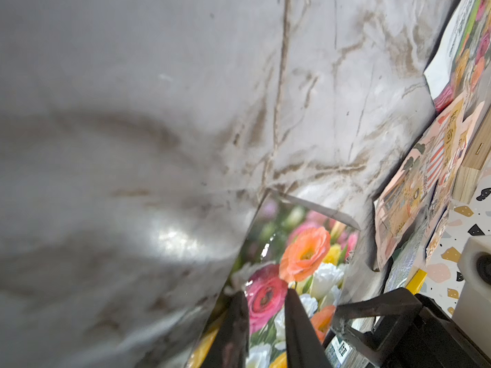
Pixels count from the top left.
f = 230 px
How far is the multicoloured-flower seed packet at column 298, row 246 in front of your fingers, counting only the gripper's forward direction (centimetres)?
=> 2.1 cm
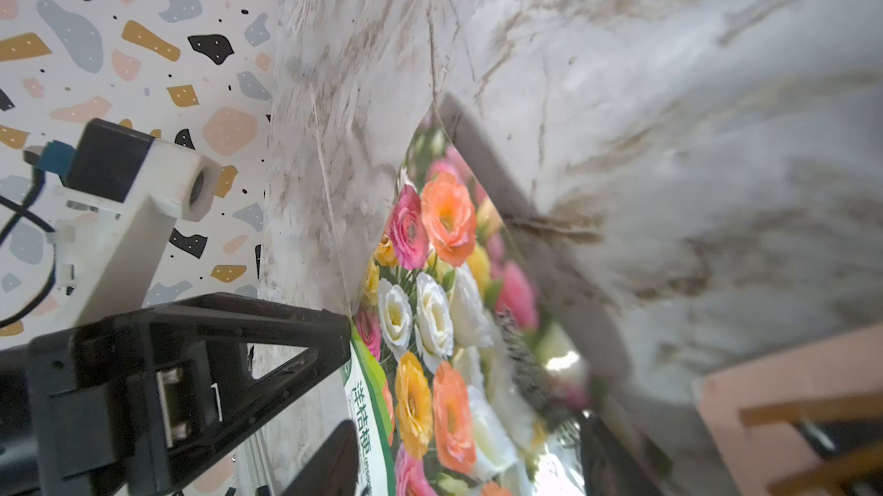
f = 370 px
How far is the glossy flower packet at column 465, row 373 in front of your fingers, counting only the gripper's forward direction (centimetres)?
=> 2.7 cm
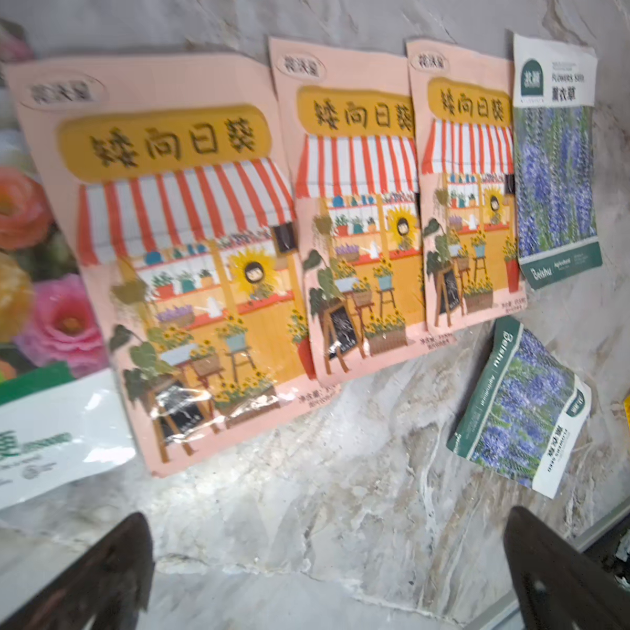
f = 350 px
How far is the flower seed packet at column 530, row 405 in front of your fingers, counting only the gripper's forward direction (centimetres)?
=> 18.6 cm
